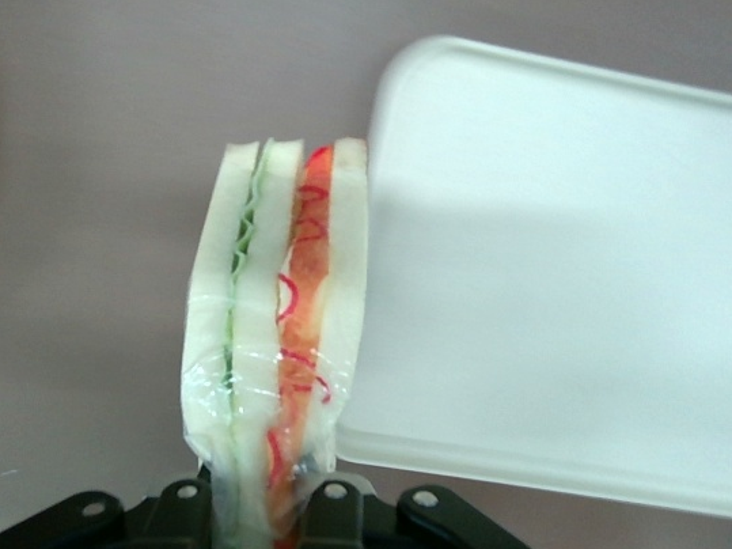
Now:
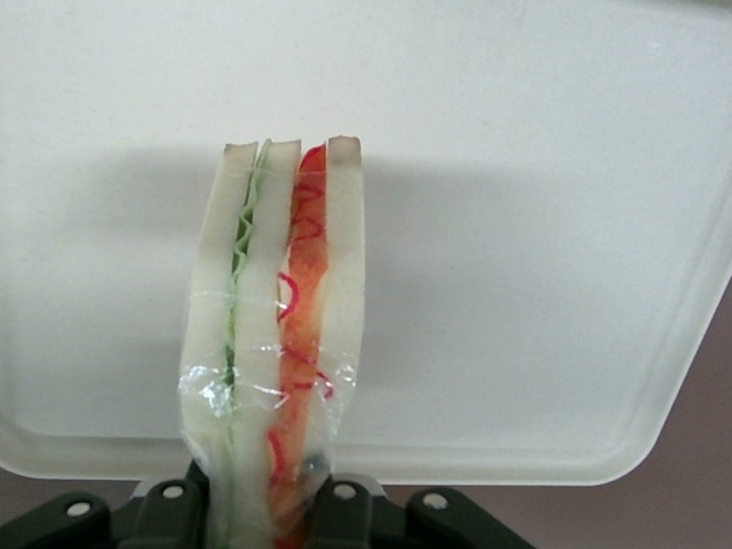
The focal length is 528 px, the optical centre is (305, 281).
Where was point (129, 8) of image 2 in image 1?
[499, 136]
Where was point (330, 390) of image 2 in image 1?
moved
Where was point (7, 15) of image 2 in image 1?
[418, 136]
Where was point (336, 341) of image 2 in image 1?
moved
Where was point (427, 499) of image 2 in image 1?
on the gripper
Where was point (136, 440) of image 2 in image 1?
[418, 439]
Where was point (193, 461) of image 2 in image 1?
on the gripper
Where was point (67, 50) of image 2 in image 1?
[450, 160]
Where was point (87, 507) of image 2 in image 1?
on the gripper
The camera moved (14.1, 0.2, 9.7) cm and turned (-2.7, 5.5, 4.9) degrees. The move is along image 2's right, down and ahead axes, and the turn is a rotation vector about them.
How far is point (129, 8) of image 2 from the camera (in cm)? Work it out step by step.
In image 1: (499, 136)
Lens distortion: small
Corrected for the turn = (499, 136) rotated by (2.7, -5.5, -4.9) degrees = (432, 100)
Disparity in x = 432 - 129 = 303 px
Pixels from centre = 432 - 305 = 127 px
Depth = (focal length * move right - pixels from centre * move ahead) / disparity = (528 * 14.1 - 127 * 9.7) / 303 = (7444.8 - 1231.9) / 303 = 6212.9 / 303 = 20.5 cm
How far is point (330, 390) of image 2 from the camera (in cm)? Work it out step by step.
In image 1: it moved, so can't triangulate
Depth by eye: about 11.7 cm
